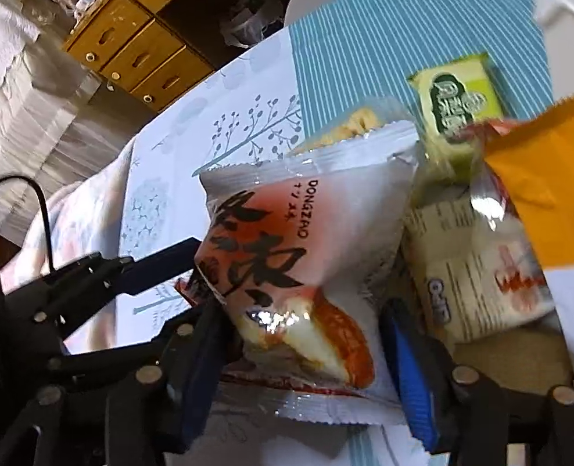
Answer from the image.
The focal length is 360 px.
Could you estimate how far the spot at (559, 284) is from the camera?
The spot at (559, 284) sits about 8.5 centimetres away.
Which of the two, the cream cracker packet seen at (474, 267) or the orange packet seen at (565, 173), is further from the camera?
The cream cracker packet, by depth.
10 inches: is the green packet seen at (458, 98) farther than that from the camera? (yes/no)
No
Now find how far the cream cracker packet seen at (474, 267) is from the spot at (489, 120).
I get 5.8 centimetres.
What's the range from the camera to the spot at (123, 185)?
Somewhere near 55.2 centimetres.
